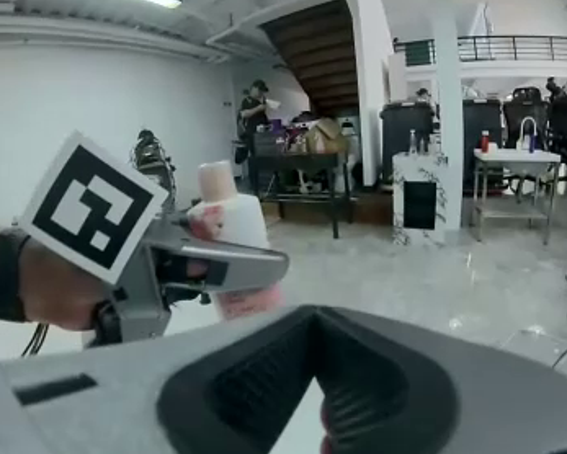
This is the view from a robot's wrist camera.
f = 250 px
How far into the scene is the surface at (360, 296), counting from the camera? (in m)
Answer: 1.63 m
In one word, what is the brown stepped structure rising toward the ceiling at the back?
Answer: Staircase
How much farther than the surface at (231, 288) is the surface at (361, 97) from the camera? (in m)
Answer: 2.25 m
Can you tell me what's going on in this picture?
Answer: In a bright indoor space with a shiny floor, a gripper with a black-and-white square marker is next to a pale bottle, with cluttered tables and a staircase in the background.
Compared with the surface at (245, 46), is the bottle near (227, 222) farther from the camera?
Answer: No
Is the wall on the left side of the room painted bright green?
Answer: No, it's white.
